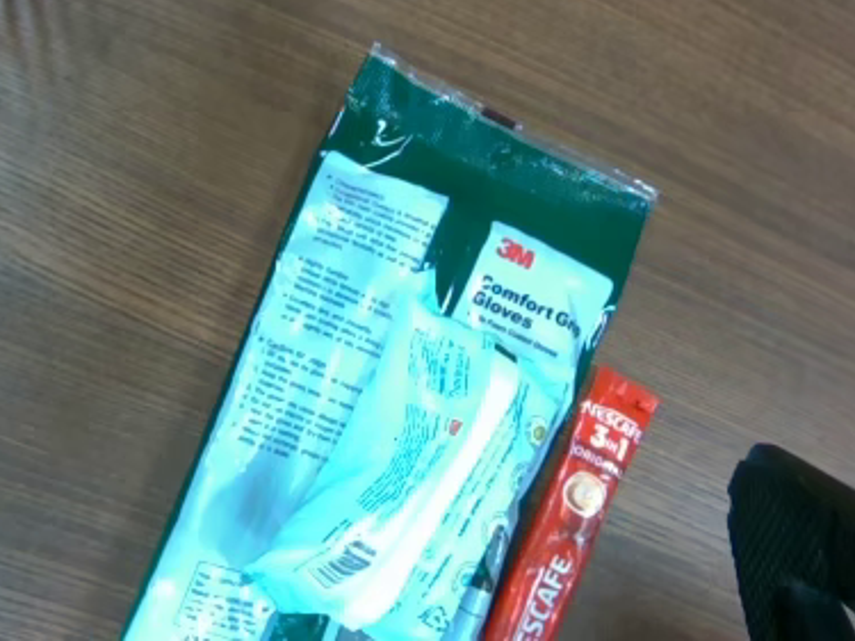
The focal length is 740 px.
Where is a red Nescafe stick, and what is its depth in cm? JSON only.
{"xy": [621, 404], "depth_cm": 30.5}
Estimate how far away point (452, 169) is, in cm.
29.6
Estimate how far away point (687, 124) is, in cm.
33.9
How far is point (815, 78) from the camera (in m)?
0.357
